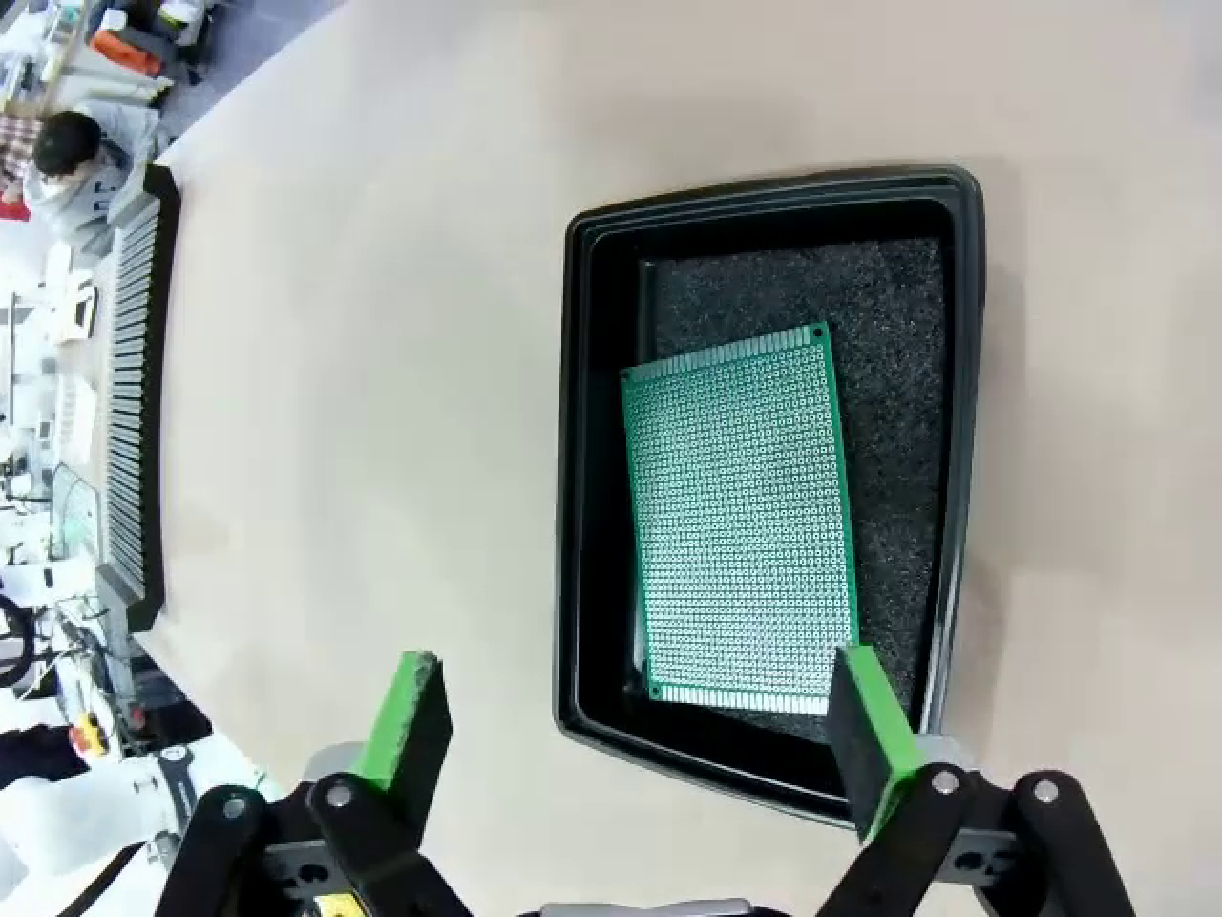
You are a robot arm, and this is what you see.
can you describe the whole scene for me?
a gripper with green-edged fingers is over a pale tabletop, where a black tray holds a green perforated board on dark foam. off to the left there's a black ridged rack at the table's edge. beyond it is a cluttered workspace with a dark-haired person and lots of equipment.

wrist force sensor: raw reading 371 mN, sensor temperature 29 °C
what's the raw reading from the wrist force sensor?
371 mN

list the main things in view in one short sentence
there's a green perforated circuit board, a black tray with dark foam, a pale table, a black ridged rack, a gripper and a person in the background.

how long is the PCB located at x=743, y=526 actually, not in the image
I need it in cm.
approx. 12.1 centimeters

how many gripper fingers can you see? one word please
two

